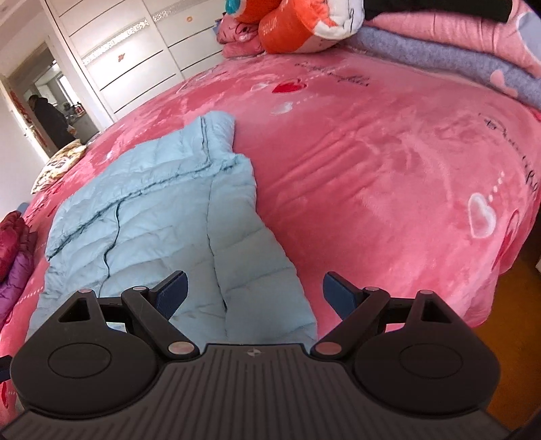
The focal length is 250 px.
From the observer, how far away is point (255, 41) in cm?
89.0

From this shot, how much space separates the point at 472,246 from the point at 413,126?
197 millimetres

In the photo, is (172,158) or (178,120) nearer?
(172,158)

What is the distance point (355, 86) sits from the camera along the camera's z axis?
16.32 inches

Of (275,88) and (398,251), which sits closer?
(398,251)

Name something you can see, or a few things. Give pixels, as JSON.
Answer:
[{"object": "person", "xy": [51, 118]}]

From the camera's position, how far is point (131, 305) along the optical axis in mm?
75

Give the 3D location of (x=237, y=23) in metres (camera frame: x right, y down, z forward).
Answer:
(-0.088, -0.854, 0.860)

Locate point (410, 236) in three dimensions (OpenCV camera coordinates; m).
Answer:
(0.124, 0.015, 0.177)

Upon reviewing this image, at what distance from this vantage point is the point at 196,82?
3.369ft

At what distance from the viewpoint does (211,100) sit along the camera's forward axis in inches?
24.93

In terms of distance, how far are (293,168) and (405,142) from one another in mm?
145

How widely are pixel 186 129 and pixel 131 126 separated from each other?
65.2 cm

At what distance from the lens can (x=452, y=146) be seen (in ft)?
0.73

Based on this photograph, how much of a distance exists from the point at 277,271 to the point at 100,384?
0.16m

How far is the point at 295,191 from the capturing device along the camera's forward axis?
0.26 metres

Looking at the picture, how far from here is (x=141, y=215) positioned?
0.31 m
